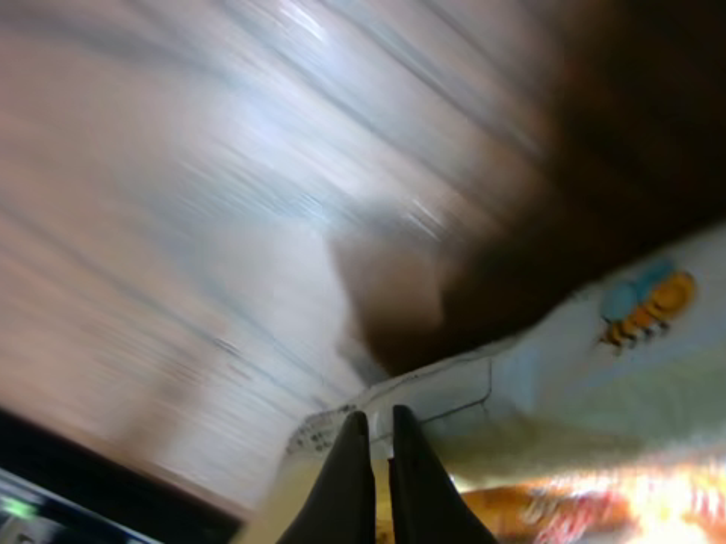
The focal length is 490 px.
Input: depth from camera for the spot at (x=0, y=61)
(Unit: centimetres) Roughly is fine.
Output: 10 cm
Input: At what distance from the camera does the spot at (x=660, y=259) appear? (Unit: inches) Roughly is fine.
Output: 3 in
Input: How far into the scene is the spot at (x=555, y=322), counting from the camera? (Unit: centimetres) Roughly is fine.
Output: 9 cm
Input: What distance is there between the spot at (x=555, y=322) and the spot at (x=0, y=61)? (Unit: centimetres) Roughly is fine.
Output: 12 cm
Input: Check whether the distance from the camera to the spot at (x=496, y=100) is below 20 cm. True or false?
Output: true
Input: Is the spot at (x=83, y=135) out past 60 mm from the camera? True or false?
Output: true
